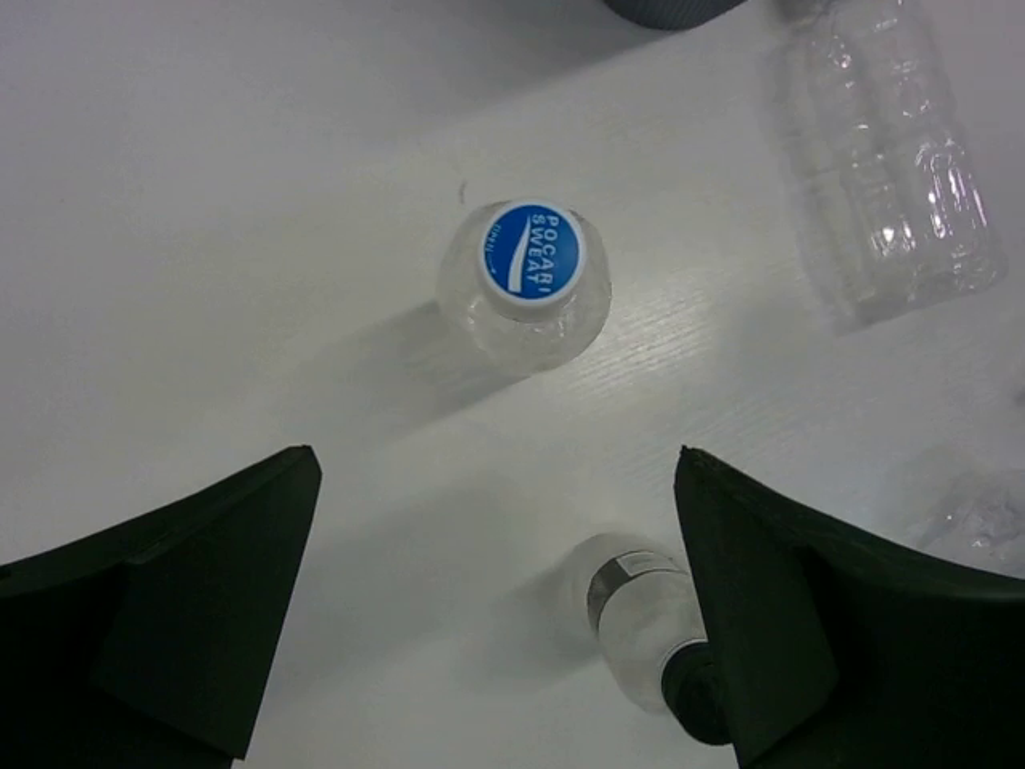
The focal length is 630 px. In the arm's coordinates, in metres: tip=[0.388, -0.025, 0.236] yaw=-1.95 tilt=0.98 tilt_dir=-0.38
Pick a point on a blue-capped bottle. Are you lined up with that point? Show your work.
Blue-capped bottle: at (524, 289)
Spot straight below the gripper: (503, 458)
Offset right in the picture ≈ 0.008 m
Offset up in the picture ≈ 0.044 m
Picture right, in the arm's axes = (cos(yaw), sin(yaw)) = (cos(-1.95), sin(-1.95)) = (-0.370, -0.929)
Picture up, in the arm's axes = (-sin(yaw), cos(yaw)) = (0.929, -0.370)
Move = offset right × picture right + offset up × picture up = 0.008 × (-0.370, -0.929) + 0.044 × (0.929, -0.370) = (0.038, -0.024) m
New position = tip + move = (0.388, -0.025) + (0.038, -0.024) = (0.426, -0.049) m
Length of the move = √(0.038² + (-0.024)²) = 0.045 m
Lined up (within 0.02 m)? 0.045 ≥ 0.02, so no
